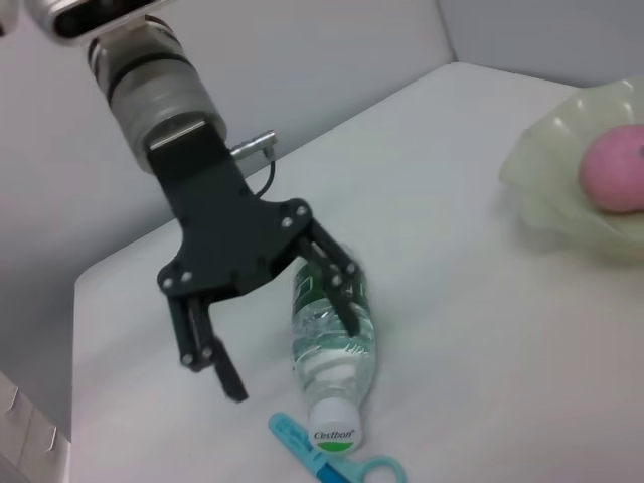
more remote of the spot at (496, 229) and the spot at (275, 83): the spot at (275, 83)
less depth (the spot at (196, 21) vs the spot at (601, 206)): the spot at (601, 206)
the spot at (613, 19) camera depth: 56.8 centimeters
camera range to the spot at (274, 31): 79.6 centimeters
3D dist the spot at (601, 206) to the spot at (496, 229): 8.5 centimeters
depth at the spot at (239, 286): 33.2 centimeters
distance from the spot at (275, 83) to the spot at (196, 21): 12.7 centimeters
